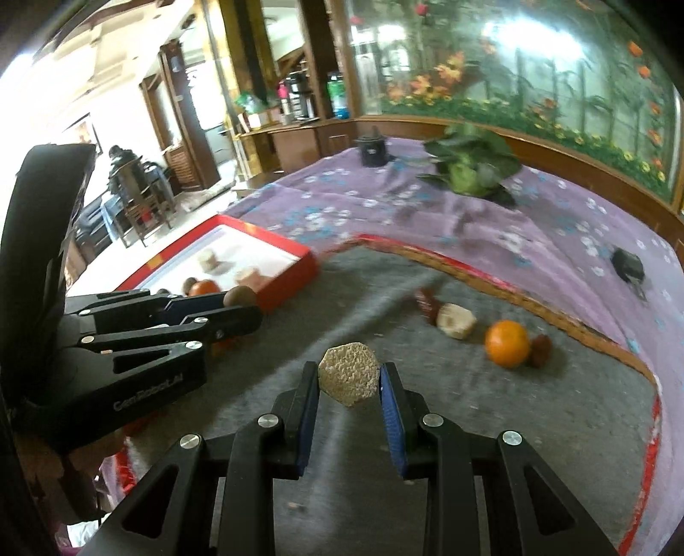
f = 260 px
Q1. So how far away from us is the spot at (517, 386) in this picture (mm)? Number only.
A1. 158

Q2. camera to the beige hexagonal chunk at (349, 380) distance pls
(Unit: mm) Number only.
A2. 116

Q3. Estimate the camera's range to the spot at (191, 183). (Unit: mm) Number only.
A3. 3282

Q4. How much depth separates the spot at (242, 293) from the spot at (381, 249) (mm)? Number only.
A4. 116

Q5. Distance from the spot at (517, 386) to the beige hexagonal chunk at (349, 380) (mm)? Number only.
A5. 136

